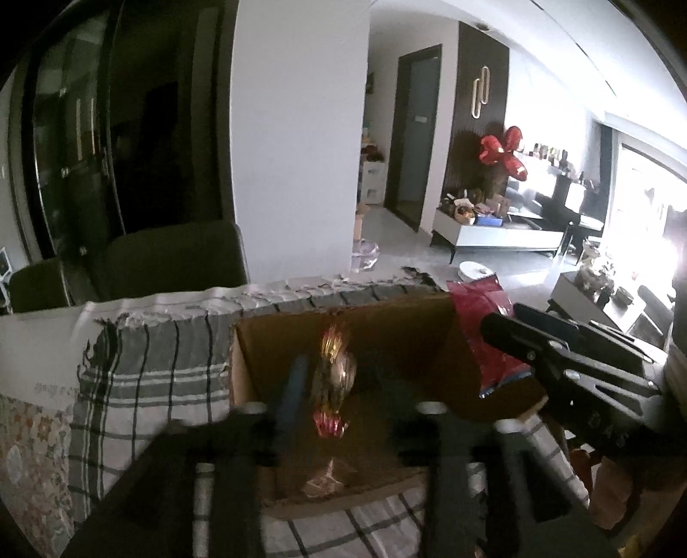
Query: Where in the image do you see a brown cardboard box, and how far from the camera (in millimeters)? It may not be in the frame, in which case answer can't see it.
Result: (x=386, y=326), 247 mm
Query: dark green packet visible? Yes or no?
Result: no
Query: Which has the larger depth value, pixel (x=372, y=146) or pixel (x=508, y=219)?
Result: pixel (x=372, y=146)
Query: What's the 3D distance the checked cloth at (x=150, y=370) to pixel (x=131, y=362)? It may not be in the frame, in which case answer can't see it.
Result: 45 mm
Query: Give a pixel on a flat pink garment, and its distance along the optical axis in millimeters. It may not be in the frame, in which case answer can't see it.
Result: can't see it
